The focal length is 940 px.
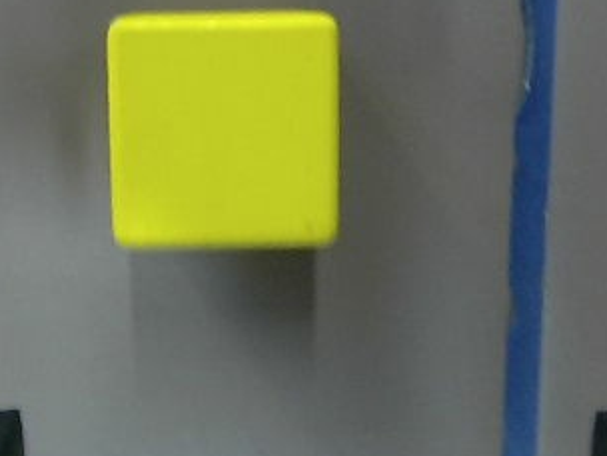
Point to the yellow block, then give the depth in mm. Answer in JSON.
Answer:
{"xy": [222, 129], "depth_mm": 195}

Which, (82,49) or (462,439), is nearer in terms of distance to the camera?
(82,49)

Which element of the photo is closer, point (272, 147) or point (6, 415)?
point (6, 415)

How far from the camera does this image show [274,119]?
19.6 centimetres

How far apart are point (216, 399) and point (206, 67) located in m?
0.113

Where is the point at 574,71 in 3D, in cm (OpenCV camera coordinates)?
(7.2, -4.2, 25.3)

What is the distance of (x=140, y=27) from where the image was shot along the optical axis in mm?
186

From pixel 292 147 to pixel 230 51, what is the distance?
0.080ft

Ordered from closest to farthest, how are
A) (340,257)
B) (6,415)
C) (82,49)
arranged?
(6,415) → (82,49) → (340,257)

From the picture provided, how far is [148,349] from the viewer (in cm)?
26.3

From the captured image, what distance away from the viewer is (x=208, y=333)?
264 millimetres

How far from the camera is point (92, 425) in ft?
0.877

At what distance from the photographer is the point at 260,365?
268 millimetres

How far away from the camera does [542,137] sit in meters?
0.258

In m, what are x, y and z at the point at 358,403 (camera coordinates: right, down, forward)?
(0.015, 0.049, 0.274)

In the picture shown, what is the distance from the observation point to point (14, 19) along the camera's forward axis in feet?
0.765

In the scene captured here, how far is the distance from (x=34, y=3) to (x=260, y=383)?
0.400ft

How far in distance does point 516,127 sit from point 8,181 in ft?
0.449
